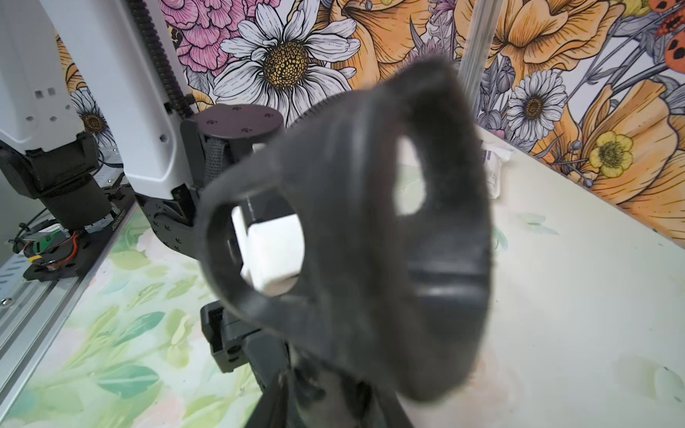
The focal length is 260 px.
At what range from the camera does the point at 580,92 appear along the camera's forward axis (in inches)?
18.11

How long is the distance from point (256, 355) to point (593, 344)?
0.970 feet

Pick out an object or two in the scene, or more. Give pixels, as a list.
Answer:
- microphone clip (363, 228)

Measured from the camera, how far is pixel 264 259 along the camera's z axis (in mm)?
91

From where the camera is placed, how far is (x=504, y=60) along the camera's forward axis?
0.594 metres

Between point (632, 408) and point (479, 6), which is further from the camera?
point (479, 6)

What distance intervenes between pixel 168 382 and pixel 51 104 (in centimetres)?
28.0

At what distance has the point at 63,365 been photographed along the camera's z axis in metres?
0.215

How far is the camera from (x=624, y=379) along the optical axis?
0.221m

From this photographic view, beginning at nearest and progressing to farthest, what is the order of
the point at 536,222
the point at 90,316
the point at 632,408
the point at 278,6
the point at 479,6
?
the point at 632,408 < the point at 90,316 < the point at 536,222 < the point at 278,6 < the point at 479,6

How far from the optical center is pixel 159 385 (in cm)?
20.4

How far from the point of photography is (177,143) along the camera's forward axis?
7.60 inches

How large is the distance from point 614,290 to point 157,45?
0.463 meters

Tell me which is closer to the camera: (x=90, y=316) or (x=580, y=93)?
(x=90, y=316)

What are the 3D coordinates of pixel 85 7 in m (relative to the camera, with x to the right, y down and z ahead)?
(-0.151, -0.113, 0.151)

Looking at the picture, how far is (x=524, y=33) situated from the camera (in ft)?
1.791

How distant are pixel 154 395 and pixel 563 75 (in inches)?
27.63

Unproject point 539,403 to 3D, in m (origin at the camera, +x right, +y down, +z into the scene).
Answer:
(0.153, 0.138, 0.205)
